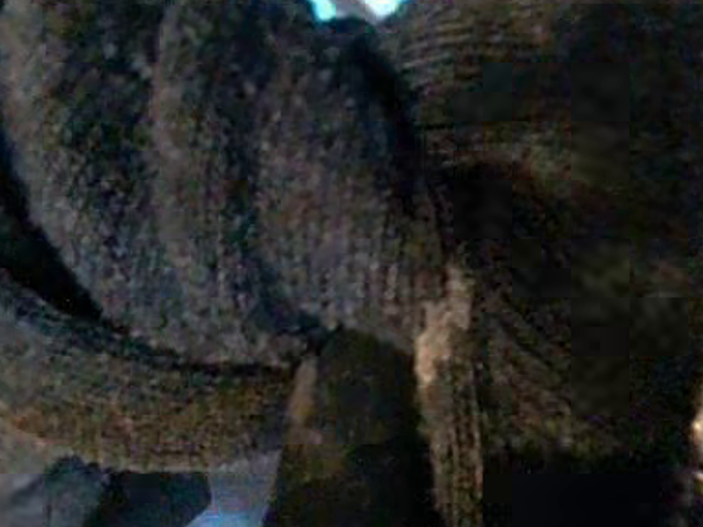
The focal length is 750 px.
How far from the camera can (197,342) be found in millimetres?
71

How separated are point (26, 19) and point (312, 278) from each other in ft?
0.109

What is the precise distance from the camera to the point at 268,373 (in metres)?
0.075

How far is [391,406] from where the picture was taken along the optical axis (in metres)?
0.061

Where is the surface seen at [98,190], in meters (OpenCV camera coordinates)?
(-0.022, -0.006, 0.065)

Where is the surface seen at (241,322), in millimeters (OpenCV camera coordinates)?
(-10, 5, 68)

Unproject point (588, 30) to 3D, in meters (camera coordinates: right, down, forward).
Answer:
(0.020, -0.020, 0.060)

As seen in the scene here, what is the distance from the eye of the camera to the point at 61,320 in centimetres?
7.2

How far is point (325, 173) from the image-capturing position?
2.37 inches

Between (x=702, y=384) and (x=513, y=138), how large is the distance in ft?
0.083

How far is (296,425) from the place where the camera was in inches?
2.54

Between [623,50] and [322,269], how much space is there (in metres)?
0.031

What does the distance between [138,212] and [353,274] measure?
0.066 ft

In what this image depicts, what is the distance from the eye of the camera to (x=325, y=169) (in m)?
0.060

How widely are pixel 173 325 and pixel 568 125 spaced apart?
0.039 m

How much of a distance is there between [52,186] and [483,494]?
44 millimetres

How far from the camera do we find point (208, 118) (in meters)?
0.060

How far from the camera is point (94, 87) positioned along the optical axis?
0.208 ft
